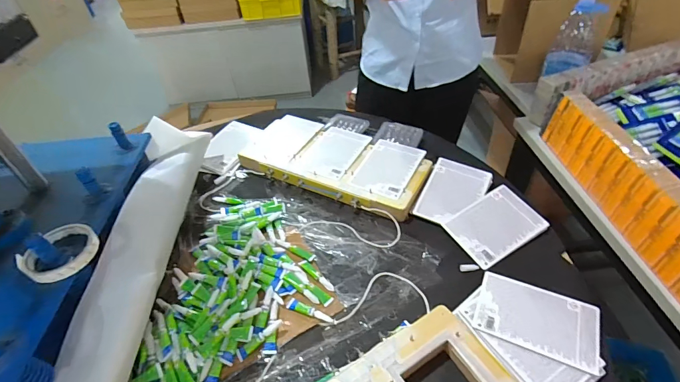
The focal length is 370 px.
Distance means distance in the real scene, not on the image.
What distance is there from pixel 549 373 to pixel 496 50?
3.371 ft

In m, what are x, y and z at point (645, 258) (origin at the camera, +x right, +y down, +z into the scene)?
(0.517, 0.115, 0.627)

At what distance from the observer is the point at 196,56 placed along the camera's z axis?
7.757ft

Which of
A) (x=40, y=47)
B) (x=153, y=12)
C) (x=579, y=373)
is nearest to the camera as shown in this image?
(x=40, y=47)

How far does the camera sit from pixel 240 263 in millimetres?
650

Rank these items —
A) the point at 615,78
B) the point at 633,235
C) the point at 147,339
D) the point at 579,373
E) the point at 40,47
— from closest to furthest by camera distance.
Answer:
the point at 40,47 → the point at 579,373 → the point at 147,339 → the point at 633,235 → the point at 615,78

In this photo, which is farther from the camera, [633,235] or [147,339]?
[633,235]

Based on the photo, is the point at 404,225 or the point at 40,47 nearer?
the point at 40,47

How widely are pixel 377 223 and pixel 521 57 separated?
2.282 ft

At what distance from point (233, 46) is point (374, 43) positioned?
1610mm

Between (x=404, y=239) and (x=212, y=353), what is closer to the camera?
(x=212, y=353)

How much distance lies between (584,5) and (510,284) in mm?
717

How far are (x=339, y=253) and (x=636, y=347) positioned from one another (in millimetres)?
1196

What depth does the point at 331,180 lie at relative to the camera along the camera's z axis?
0.786 metres

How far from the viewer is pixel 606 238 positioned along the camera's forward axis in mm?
703

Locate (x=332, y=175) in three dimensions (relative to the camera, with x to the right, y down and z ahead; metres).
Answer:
(-0.016, -0.033, 0.794)

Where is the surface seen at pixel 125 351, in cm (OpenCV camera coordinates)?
(-29.1, 21.8, 50.4)

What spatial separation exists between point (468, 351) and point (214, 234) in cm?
48.4

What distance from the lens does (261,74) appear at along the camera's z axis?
2451 millimetres

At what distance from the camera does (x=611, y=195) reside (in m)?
0.696

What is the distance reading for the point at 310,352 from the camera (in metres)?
0.565

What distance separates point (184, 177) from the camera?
0.744 m

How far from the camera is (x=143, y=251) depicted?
581 mm
